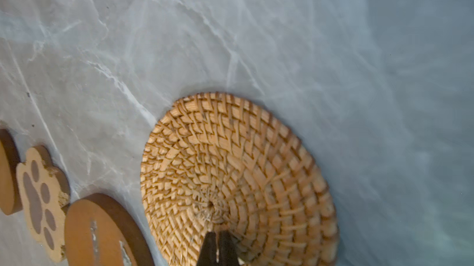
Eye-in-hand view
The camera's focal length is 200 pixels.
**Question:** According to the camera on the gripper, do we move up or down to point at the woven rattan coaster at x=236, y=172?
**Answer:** up

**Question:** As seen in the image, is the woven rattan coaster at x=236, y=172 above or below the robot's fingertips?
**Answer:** above

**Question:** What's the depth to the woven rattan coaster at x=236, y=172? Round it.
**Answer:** approximately 9 cm

